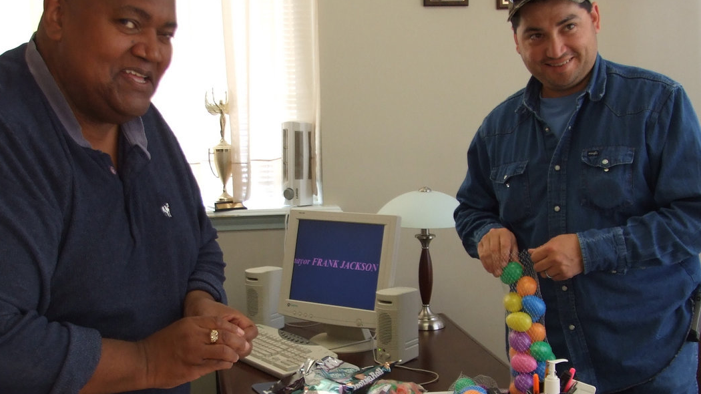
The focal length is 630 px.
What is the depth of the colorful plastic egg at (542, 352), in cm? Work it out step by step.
Edges: (529, 352), (552, 352)
Physical size ≈ 4.6 cm
Size in pixels = 552 − 529 = 23 px
Distance from the camera = focal length × physical size / size in pixels = 630 × 4.6 / 23 = 126.0 cm
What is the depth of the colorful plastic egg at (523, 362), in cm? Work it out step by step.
Edges: (510, 362), (537, 362)
Physical size ≈ 5.3 cm
Size in pixels = 537 − 510 = 27 px
Distance from the camera = focal length × physical size / size in pixels = 630 × 5.3 / 27 = 123.7 cm
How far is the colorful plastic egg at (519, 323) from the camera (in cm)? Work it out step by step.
Edges: (506, 321), (532, 321)
Physical size ≈ 5.3 cm
Size in pixels = 532 − 506 = 26 px
Distance from the camera = focal length × physical size / size in pixels = 630 × 5.3 / 26 = 128.4 cm
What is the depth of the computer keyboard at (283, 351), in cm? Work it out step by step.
Edges: (257, 325), (335, 356)
Physical size ≈ 24.6 cm
Size in pixels = √((335 − 257)² + (356 − 325)²) = 84 px
Distance from the camera = focal length × physical size / size in pixels = 630 × 24.6 / 84 = 184.5 cm
